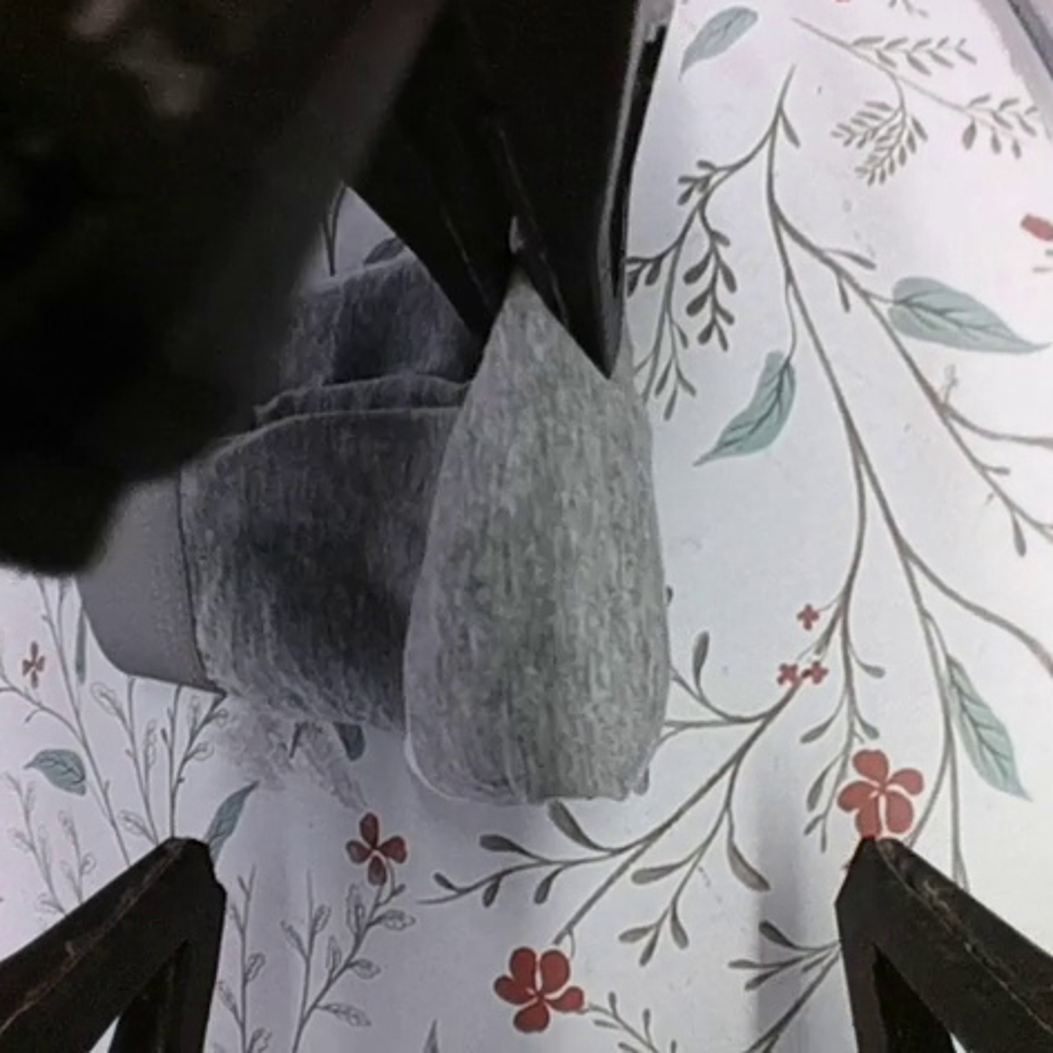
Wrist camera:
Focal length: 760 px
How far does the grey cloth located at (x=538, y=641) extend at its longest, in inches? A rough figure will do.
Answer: The longest side of the grey cloth located at (x=538, y=641) is approximately 3 inches.
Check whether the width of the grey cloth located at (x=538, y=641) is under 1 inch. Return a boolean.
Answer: false
